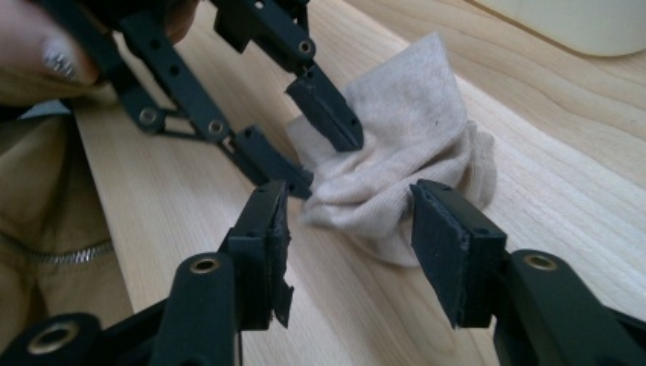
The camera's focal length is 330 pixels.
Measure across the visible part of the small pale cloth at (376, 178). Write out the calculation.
Actual size ≈ 7.6 cm
Edge pixels: (305, 222), (470, 120)
Size in pixels = sqrt((470 - 305)^2 + (222 - 120)^2) = 194 px
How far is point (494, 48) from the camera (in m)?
0.18
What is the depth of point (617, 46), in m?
0.14
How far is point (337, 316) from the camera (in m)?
0.14
